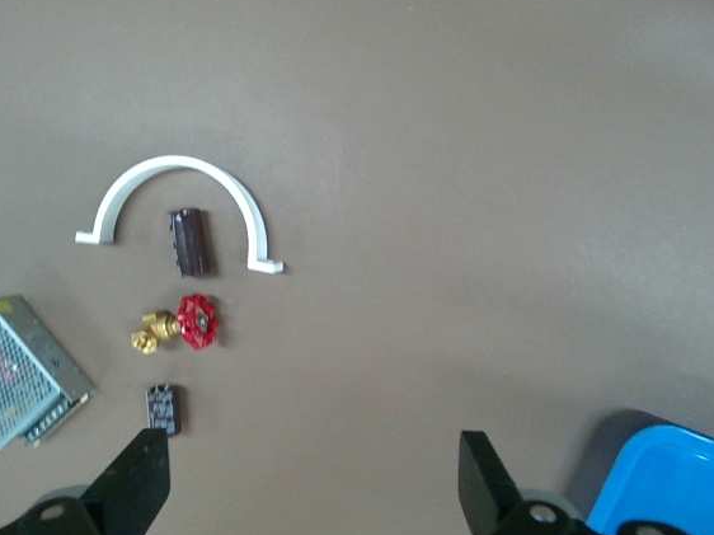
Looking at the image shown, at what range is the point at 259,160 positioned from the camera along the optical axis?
1.497 feet

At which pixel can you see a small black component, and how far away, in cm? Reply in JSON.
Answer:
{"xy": [165, 409], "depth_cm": 46.2}

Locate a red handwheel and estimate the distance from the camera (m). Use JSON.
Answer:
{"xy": [182, 323], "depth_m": 0.429}

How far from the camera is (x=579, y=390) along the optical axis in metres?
0.444

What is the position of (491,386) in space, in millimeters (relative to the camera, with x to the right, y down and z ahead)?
(122, 109, 453)

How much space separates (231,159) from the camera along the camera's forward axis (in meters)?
0.459

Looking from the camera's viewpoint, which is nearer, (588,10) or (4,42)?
(588,10)

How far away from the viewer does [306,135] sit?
17.70 inches

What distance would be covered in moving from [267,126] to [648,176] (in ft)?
1.102

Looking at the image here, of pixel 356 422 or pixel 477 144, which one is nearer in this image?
pixel 477 144

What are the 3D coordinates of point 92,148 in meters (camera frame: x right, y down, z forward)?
(-0.260, -0.117, 0.473)

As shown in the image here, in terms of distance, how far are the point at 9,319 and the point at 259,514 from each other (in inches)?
12.26

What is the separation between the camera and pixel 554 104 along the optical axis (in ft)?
1.393

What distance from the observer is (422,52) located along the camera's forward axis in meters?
0.432

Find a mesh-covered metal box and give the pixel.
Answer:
(10,371)

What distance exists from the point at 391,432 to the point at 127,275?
30.1 cm

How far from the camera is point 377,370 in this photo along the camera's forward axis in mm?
463

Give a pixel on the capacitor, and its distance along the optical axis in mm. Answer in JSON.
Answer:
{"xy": [192, 242], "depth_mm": 446}

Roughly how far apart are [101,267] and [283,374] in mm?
213

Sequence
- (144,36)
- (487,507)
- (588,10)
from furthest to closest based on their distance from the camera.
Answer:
(144,36)
(588,10)
(487,507)

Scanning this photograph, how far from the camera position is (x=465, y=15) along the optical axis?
0.426 meters

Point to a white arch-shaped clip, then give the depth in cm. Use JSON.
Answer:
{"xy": [174, 162], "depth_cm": 44.4}
